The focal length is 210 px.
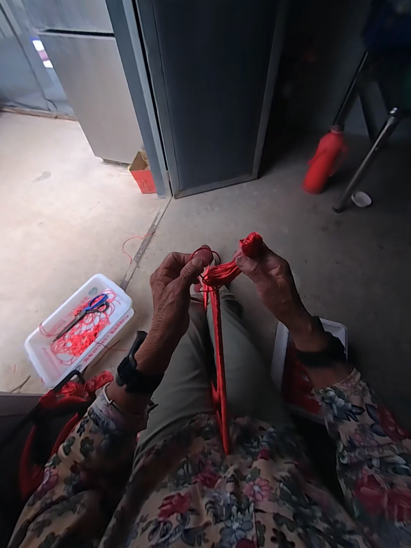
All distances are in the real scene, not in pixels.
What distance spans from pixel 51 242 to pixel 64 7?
1731 mm

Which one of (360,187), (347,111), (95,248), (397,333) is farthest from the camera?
(347,111)

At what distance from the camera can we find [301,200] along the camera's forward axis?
4.319 ft

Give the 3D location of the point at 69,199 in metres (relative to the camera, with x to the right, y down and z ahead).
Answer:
(-0.939, -0.517, 1.472)

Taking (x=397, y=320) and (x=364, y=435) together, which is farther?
(x=397, y=320)

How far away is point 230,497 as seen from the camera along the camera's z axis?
0.23 metres

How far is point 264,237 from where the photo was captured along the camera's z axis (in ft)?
3.97

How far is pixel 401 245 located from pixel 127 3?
1.50 meters

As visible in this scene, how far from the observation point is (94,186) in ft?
5.01

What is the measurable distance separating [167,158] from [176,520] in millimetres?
1267

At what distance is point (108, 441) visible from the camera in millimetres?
256

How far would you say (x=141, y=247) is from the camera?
1.18 meters

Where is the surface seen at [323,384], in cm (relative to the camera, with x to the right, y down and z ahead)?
(16.6, 15.5, 30.0)

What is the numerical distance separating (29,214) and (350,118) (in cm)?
230.0

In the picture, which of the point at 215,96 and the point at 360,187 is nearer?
the point at 215,96

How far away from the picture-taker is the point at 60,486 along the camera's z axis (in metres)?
0.23

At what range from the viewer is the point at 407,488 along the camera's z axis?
21.9cm

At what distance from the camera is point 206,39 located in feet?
2.78

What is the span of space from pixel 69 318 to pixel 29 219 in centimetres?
85.1

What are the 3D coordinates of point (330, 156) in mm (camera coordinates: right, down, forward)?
(677, -640, 1157)

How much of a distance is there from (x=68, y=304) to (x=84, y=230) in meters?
0.53

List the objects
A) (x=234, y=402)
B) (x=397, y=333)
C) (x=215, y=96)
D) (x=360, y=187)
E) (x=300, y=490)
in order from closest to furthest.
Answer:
(x=300, y=490) < (x=234, y=402) < (x=397, y=333) < (x=215, y=96) < (x=360, y=187)

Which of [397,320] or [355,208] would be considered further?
[355,208]
